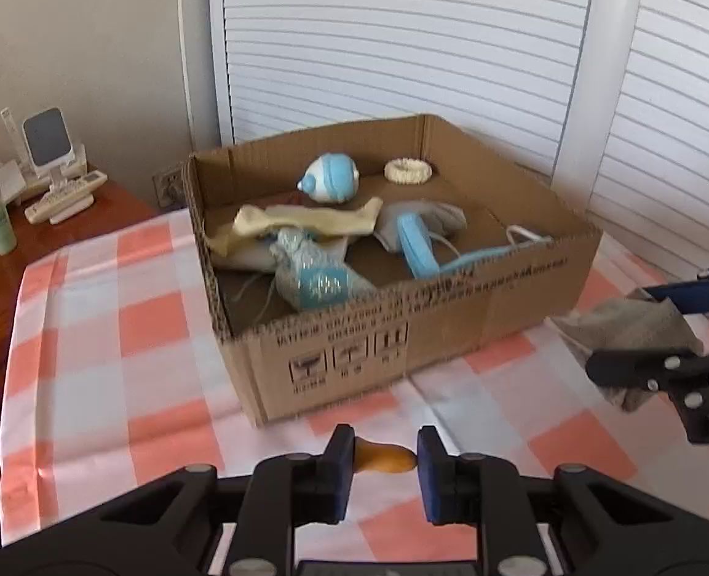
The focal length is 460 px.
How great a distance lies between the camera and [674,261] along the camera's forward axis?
0.417 meters

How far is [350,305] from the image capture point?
21.7 centimetres

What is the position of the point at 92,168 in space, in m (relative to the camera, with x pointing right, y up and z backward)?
(-0.461, 0.217, -0.693)

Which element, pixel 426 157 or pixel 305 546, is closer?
pixel 305 546

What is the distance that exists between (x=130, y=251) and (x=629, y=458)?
1.400ft

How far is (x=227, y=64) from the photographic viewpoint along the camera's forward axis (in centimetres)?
84.6

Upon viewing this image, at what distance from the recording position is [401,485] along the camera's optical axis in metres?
0.224

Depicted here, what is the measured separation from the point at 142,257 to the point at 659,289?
0.390 meters

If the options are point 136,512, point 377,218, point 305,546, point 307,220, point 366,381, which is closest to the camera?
point 136,512

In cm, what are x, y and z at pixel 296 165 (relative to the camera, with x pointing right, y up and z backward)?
(-5.5, 11.6, -42.1)

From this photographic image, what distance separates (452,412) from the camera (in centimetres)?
25.8

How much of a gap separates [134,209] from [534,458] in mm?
551

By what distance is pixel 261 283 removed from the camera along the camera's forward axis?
0.320 metres

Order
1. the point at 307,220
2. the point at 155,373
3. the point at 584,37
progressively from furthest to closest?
1. the point at 584,37
2. the point at 307,220
3. the point at 155,373

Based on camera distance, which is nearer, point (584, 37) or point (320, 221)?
point (320, 221)

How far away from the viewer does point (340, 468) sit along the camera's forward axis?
0.098 metres

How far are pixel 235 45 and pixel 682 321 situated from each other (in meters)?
0.884

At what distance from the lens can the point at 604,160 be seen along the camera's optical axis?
1.404 ft

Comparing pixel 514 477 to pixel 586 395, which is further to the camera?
pixel 586 395

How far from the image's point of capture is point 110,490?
0.704ft

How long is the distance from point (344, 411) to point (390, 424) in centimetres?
2.8

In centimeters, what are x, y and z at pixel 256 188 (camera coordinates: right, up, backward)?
(-9.2, 9.4, -41.8)

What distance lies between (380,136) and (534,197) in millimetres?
175
